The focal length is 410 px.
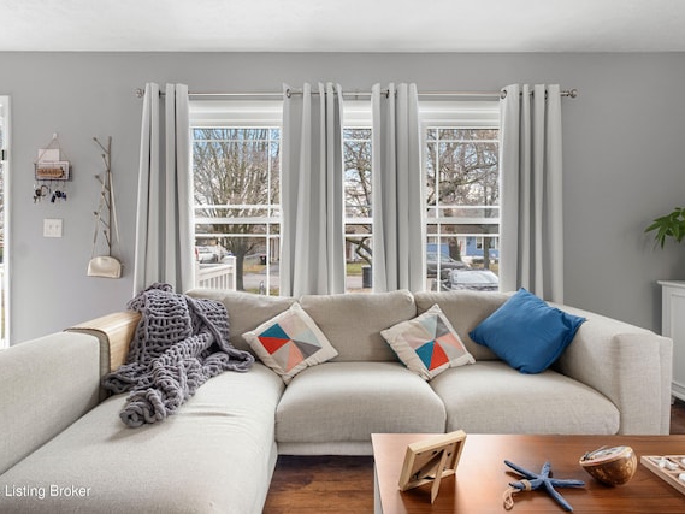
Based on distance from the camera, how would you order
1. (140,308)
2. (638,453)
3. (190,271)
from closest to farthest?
(638,453) < (140,308) < (190,271)

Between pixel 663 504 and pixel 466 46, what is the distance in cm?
263

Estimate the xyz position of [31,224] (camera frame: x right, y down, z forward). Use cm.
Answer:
(-210, -22, 278)

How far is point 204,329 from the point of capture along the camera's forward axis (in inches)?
85.1

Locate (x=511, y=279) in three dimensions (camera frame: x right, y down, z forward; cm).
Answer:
(111, 15, 271)

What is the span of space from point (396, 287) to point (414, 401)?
40.0 inches

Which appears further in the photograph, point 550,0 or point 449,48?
point 449,48

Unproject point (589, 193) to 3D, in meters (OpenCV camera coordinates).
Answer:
(1.70, -0.44, 2.82)

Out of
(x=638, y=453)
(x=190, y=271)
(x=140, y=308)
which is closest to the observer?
(x=638, y=453)

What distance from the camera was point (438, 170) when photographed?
2868 millimetres

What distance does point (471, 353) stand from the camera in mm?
2344

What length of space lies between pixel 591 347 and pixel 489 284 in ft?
3.29

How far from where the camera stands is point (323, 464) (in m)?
1.98

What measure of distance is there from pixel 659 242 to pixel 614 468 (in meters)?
2.36

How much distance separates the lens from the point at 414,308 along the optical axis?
7.99ft

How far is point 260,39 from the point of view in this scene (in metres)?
2.61

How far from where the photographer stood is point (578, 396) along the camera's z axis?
1.78 m

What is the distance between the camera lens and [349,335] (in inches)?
92.4

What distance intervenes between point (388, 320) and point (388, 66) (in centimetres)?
171

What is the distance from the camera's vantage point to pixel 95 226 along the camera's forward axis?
9.15 ft

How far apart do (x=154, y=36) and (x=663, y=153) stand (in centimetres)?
346

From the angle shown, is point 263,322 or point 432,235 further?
point 432,235

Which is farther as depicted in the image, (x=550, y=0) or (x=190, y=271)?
(x=190, y=271)
